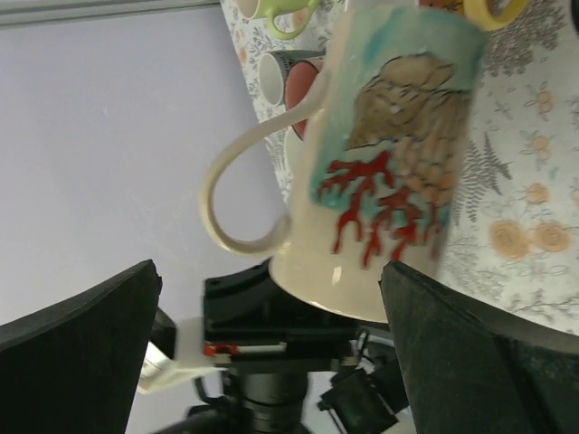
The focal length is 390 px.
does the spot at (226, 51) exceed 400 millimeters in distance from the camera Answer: yes
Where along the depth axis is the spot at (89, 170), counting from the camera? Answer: The camera is 703 millimeters from the spot at (89, 170).
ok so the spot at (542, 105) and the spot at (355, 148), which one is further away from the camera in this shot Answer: The farther one is the spot at (542, 105).
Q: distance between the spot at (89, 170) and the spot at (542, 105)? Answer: Around 688 millimeters.
